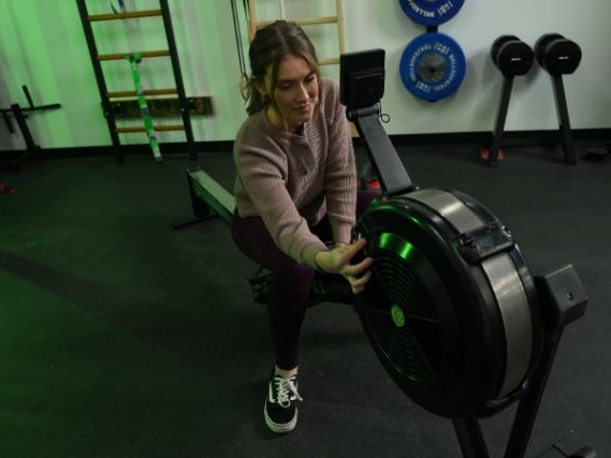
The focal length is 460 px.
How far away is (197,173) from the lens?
2466mm

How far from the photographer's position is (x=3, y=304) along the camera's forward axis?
2026 mm

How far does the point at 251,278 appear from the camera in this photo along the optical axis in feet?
6.31

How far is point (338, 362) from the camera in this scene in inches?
58.5

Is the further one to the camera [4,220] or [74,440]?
[4,220]

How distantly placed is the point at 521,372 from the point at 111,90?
4.04 meters

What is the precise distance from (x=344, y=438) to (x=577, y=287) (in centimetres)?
76

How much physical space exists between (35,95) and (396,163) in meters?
4.02

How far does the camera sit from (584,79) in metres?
3.22

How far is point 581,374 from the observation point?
132cm

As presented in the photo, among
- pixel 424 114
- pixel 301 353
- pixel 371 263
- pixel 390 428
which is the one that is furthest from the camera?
pixel 424 114

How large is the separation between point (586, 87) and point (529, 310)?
327 cm

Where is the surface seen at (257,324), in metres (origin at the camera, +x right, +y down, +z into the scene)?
(-0.18, 0.36, 1.72)

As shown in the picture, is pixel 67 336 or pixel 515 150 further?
pixel 515 150

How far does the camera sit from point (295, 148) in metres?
1.20

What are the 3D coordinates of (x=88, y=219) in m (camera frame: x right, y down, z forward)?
(-1.30, -0.06, 2.87)

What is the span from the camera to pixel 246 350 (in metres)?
1.59

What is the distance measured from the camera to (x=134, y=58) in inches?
143

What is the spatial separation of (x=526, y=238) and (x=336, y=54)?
2.17m

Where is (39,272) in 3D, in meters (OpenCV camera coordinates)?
(-1.26, 0.21, 2.27)

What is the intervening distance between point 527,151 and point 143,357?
291 cm

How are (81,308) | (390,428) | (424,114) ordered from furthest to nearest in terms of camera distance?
1. (424,114)
2. (81,308)
3. (390,428)

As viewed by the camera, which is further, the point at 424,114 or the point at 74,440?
the point at 424,114
